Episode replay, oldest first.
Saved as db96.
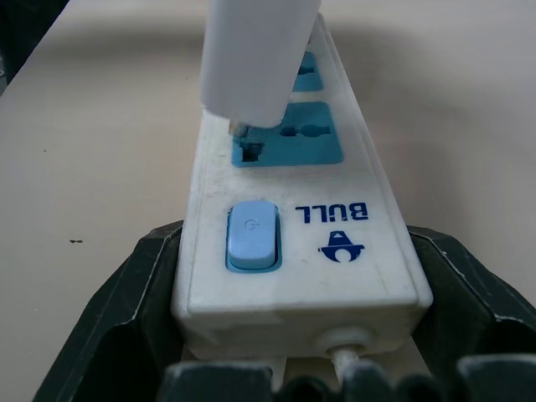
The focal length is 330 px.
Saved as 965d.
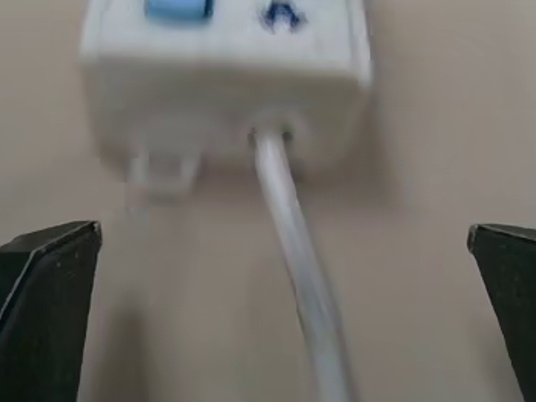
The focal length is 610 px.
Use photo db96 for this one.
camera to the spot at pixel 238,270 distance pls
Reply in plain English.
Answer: From the lens, the spot at pixel 238,270 is about 7.0 cm away.
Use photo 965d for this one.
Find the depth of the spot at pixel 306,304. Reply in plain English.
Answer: Relative to the camera, the spot at pixel 306,304 sits at a depth of 11.5 cm.
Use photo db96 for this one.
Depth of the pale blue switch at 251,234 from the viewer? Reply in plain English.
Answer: Along the camera's viewing axis, the pale blue switch at 251,234 is 7.3 cm out.
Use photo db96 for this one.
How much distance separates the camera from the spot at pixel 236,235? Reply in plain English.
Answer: The spot at pixel 236,235 lies at roughly 7.3 cm from the camera.
